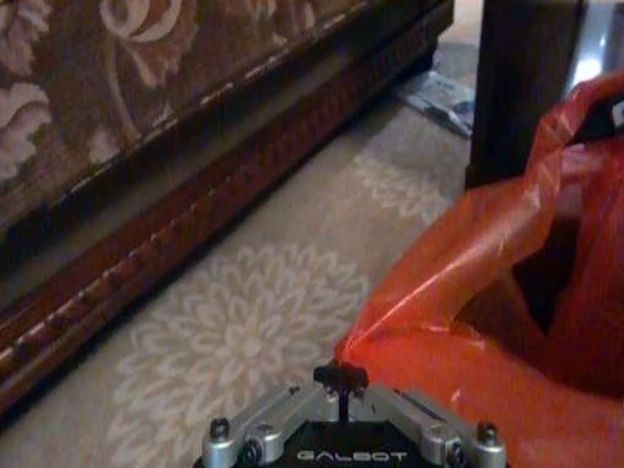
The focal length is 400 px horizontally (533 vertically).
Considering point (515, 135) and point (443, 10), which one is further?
point (443, 10)

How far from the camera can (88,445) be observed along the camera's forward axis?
0.559 meters

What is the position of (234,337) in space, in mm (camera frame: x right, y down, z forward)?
(-128, 130, 667)

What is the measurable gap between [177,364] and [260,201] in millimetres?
387

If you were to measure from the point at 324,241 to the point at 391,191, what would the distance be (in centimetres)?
20.2

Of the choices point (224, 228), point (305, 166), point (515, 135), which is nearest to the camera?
point (515, 135)

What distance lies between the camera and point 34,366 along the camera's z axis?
20.90 inches

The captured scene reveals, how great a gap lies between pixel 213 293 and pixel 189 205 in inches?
5.45

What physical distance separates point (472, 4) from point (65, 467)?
6.966ft

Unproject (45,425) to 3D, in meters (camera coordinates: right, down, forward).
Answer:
(-0.393, 0.213, 0.590)

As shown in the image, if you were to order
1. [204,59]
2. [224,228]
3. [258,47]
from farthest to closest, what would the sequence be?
[224,228] → [258,47] → [204,59]

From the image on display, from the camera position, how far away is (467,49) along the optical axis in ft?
4.988

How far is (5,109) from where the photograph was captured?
396 mm

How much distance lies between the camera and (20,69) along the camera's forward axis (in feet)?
1.323

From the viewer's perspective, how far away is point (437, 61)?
1452 millimetres

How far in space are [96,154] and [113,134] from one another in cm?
2.7

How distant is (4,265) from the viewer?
0.493m

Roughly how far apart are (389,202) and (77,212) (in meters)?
0.594

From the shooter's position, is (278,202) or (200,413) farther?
(278,202)

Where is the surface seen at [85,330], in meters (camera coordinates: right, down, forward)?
(-0.327, 0.104, 0.578)

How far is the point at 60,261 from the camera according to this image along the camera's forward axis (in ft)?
1.792

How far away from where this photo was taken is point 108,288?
0.596 m

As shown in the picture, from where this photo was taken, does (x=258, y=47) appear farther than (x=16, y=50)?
Yes
